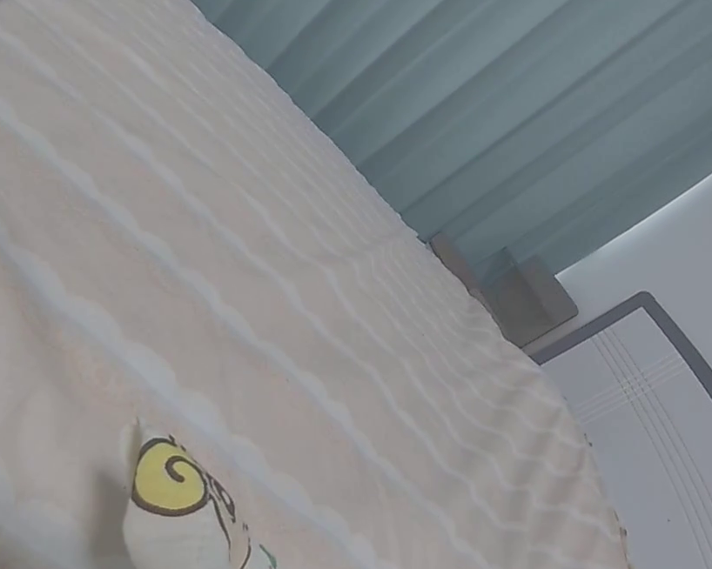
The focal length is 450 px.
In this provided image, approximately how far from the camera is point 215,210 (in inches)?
11.83

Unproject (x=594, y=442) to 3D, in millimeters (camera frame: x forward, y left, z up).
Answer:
(1061, -599, -344)

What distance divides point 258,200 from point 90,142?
0.170 metres

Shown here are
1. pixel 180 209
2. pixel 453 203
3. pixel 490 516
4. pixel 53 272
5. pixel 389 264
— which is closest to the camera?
pixel 53 272

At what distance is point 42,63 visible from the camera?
241 millimetres

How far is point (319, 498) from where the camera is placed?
20.3 cm

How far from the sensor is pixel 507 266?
1.615 meters

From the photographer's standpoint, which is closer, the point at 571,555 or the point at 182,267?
the point at 182,267

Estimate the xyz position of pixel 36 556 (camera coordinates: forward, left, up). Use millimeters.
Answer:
(80, 77, -68)

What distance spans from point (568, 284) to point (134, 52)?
1.473 m

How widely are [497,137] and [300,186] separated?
1.064 meters

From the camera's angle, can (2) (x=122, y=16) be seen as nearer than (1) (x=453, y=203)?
Yes

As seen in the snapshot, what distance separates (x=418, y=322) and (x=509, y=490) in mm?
227

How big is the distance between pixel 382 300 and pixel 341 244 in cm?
7.5

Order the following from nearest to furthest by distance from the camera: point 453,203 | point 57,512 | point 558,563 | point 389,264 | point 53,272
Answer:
point 57,512, point 53,272, point 558,563, point 389,264, point 453,203

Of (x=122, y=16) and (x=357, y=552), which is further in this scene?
(x=122, y=16)

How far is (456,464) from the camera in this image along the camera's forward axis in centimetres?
40.9

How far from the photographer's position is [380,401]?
33.9 centimetres

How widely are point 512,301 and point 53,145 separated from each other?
1453mm

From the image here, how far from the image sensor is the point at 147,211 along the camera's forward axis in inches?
9.00

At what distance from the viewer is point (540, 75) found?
4.330ft

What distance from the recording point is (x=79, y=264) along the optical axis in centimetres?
16.1

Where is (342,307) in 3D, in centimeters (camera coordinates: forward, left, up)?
(38.8, 1.1, -1.9)
